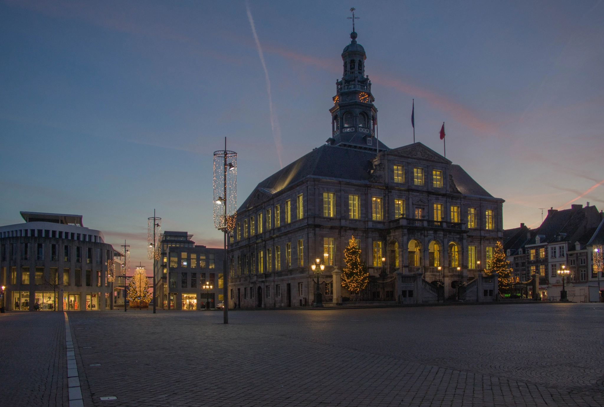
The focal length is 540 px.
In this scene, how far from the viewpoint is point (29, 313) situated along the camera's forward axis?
57.7m

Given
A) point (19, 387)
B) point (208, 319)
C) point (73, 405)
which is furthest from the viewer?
point (208, 319)

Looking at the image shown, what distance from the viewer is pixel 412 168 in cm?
6444

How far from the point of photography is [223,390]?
328 inches

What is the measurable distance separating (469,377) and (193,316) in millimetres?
32079

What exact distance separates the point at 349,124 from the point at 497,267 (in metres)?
27.8

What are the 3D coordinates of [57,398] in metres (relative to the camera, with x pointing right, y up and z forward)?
(-3.56, -2.84, 7.86)

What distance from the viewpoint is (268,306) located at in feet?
220

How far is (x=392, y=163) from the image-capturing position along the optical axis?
62.9 meters

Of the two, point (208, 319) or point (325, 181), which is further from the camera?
point (325, 181)

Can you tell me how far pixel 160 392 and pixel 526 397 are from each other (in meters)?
5.33

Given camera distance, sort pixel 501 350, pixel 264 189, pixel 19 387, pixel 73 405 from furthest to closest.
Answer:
pixel 264 189 → pixel 501 350 → pixel 19 387 → pixel 73 405

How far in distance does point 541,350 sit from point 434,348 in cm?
241

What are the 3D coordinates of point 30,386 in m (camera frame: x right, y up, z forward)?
(-4.46, -3.00, 8.86)

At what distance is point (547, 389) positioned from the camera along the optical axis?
8.03 meters

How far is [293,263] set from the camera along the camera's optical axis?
2421 inches

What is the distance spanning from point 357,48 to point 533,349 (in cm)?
7018

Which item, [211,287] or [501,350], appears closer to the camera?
[501,350]

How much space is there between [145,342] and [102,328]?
28.6 ft

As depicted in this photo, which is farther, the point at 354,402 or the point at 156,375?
the point at 156,375

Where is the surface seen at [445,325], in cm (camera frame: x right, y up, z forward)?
(569, -482, 2136)

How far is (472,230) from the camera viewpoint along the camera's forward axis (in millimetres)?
69562

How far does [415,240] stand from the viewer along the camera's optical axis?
6228 cm
